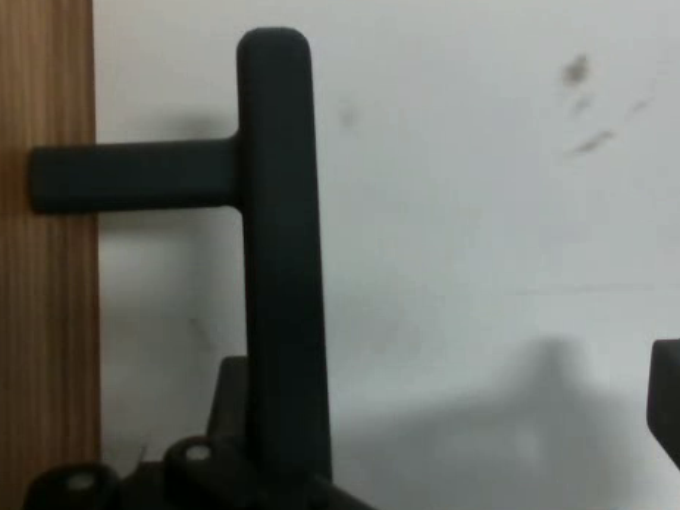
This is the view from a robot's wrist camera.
<question>In this picture, how far from the camera is the surface at (323, 87)? Give it in cm.</question>
<answer>23.3 centimeters</answer>
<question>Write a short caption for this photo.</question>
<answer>Black gripper part over a smudged white surface</answer>
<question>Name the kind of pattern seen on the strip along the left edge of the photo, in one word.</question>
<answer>Woodgrain</answer>
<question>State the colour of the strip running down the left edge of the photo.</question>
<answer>Brown</answer>
<question>Which is farther from the spot the photo was taken from, the spot at (275, 244) or the surface at (422, 71)?</question>
<answer>The surface at (422, 71)</answer>
